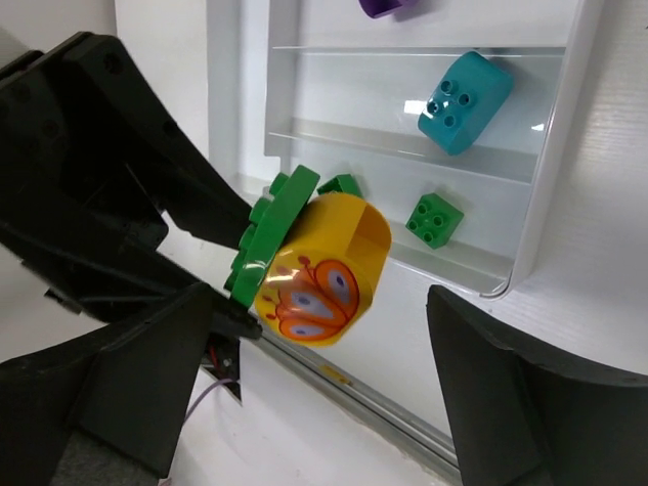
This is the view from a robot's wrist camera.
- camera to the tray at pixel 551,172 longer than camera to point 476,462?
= Yep.
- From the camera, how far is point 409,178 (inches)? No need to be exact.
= 13
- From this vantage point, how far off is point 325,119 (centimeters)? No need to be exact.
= 39
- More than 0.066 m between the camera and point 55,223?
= Yep.
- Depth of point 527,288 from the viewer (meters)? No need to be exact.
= 0.29
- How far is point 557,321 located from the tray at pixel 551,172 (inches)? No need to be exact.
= 4
